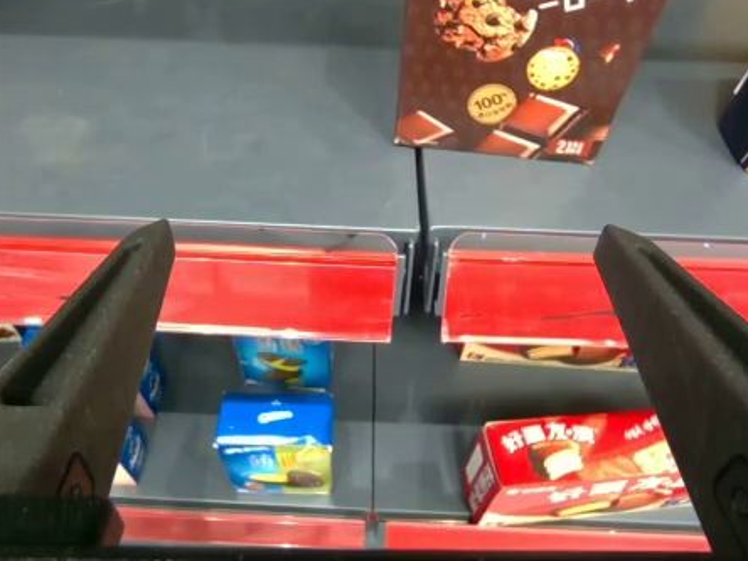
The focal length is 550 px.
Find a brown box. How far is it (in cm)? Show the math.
Position in the image: (529, 48)
Edges: (402, 42), (639, 59)
Size in the image = √((639 - 402)² + (59 - 42)²) = 238 px
Actual size ≈ 8.7 cm
Depth = focal length × actual size / size in the image = 550 × 8.7 / 238 = 20.1 cm
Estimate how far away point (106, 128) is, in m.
0.261
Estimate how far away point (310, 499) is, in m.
0.537
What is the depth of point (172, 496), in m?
0.543
